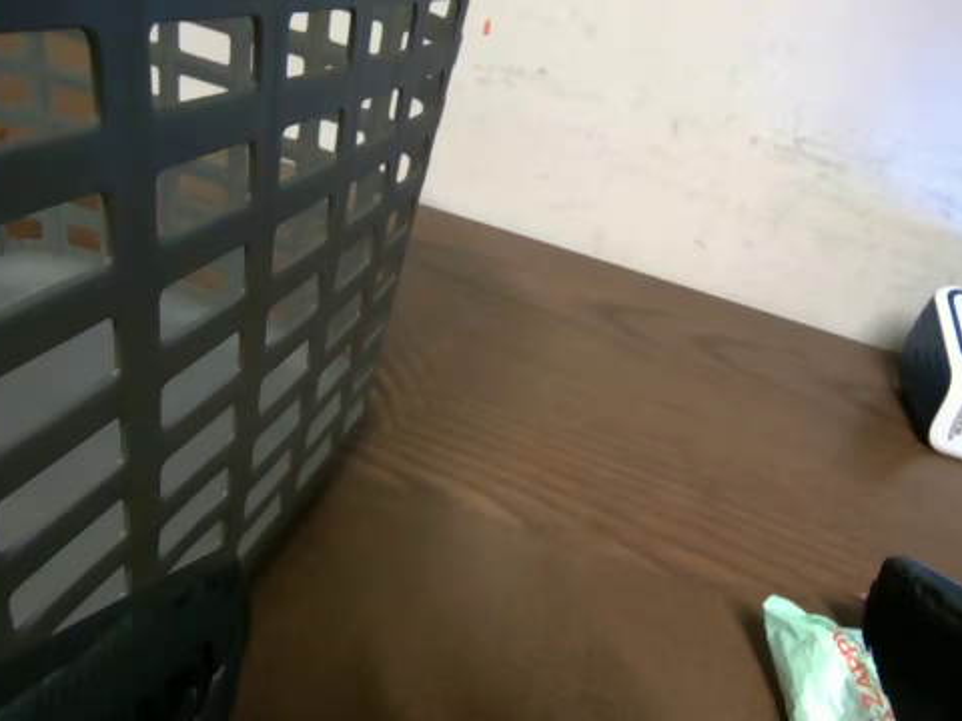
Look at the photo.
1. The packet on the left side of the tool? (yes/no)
No.
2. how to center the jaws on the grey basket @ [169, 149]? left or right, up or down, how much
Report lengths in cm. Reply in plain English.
Pointing the fingers straight at the grey basket calls for a shift of 6.8cm left and 5.6cm up.
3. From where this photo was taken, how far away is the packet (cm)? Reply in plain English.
The packet appears at a camera distance of 26.1cm.
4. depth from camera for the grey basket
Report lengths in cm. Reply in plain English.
The grey basket is at a depth of 11.5cm.
